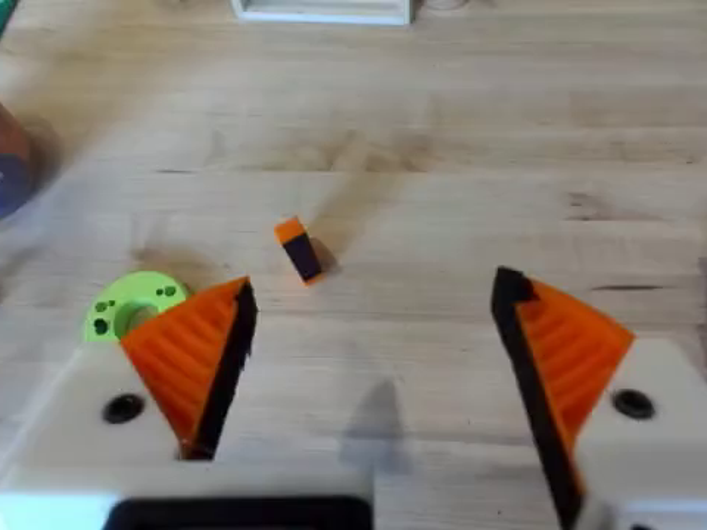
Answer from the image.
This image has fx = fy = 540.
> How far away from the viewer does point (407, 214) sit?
Looks like 47.1 cm.
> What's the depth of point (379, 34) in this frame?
I'd say 55.1 cm.
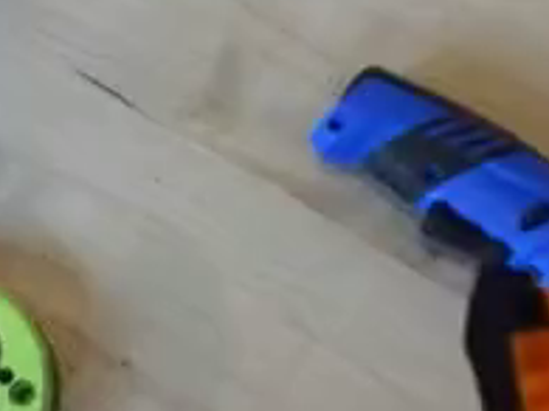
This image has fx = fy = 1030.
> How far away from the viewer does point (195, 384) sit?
Looks like 40.6 cm.
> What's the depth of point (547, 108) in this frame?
I'd say 47.3 cm.
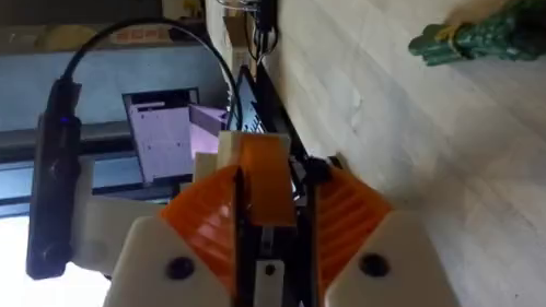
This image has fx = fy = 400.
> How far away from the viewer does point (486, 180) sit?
Looks like 27.8 cm.
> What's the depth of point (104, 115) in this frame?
I'd say 297.2 cm.
